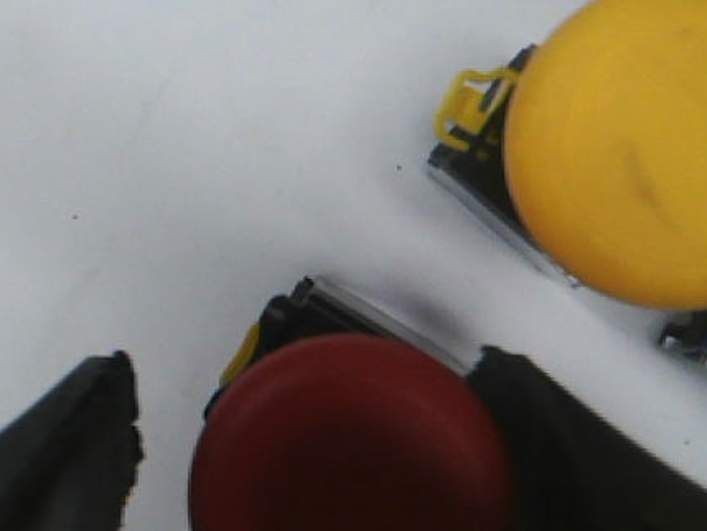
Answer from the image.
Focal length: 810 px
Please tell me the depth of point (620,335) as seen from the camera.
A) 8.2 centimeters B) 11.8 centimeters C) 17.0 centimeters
C
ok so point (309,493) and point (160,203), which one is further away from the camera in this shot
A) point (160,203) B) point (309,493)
A
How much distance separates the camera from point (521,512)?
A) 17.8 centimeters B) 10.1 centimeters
B
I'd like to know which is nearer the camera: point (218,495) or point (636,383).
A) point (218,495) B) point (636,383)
A
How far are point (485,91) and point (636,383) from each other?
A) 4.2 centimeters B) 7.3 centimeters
B
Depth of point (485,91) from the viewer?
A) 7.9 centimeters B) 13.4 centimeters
B
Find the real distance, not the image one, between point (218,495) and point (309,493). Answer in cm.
1.1 centimeters
